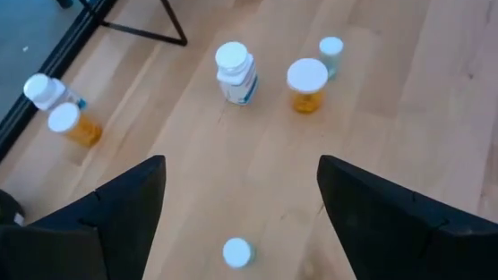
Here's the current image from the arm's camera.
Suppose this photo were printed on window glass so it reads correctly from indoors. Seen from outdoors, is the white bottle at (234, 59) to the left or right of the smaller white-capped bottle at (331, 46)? Right
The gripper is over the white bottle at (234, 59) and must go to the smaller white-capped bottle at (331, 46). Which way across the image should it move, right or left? Right
